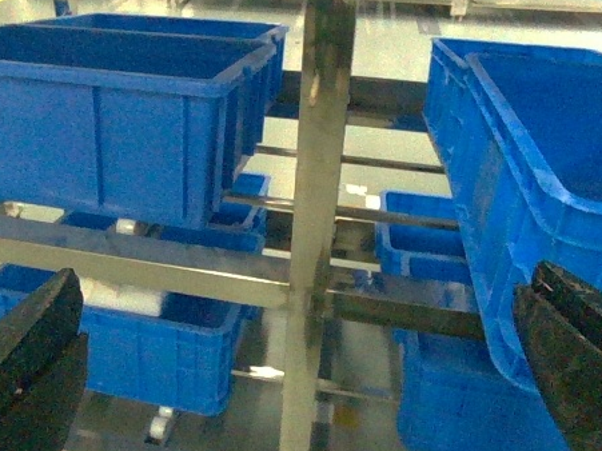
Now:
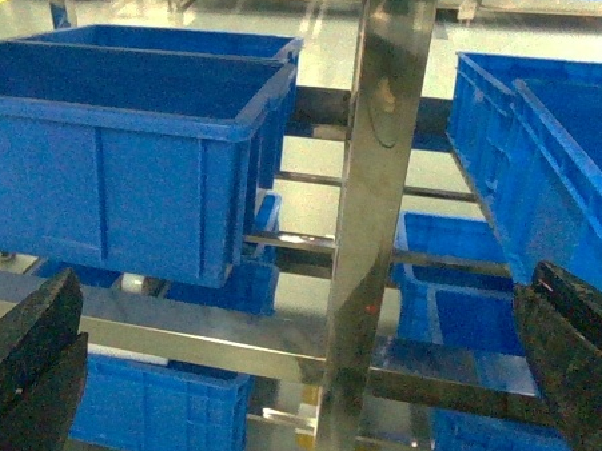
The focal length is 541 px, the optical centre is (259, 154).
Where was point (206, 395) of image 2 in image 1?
[194, 343]
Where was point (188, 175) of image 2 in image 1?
[172, 128]
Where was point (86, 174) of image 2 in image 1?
[84, 128]
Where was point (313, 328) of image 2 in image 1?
[279, 261]
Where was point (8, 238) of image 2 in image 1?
[17, 189]
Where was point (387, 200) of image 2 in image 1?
[333, 136]
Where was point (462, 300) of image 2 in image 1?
[433, 265]
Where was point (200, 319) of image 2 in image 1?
[184, 254]
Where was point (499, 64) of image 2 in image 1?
[471, 48]
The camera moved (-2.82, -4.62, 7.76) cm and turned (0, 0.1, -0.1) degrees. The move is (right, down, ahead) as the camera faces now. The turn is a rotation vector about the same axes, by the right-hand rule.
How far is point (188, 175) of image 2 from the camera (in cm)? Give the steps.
Same point in image 1: (172, 128)
Lens distortion: small
Corrected for the turn = (172, 128) rotated by (0, -0.1, 0.1) degrees = (171, 128)
Shift in y = 128 − 175 = -47 px
Pixels from centre = 128 − 154 = -26 px
Depth = (focal length × move down − pixels from centre × move ahead) ÷ shift = (541 × (-4.62) − (-26) × 7.76) ÷ (-47) = (-2499.42 − (-201.76)) ÷ (-47) = -2297.66 ÷ (-47) = 48.9 cm
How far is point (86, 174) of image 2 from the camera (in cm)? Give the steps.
Same point in image 1: (84, 128)
Lens distortion: small
Corrected for the turn = (84, 128) rotated by (0, -0.1, 0.1) degrees = (83, 128)
Shift in y = 128 − 174 = -46 px
Pixels from centre = 128 − 154 = -26 px
Depth = (focal length × move down − pixels from centre × move ahead) ÷ shift = (541 × (-4.62) − (-26) × 7.76) ÷ (-46) = (-2499.42 − (-201.76)) ÷ (-46) = -2297.66 ÷ (-46) = 49.9 cm
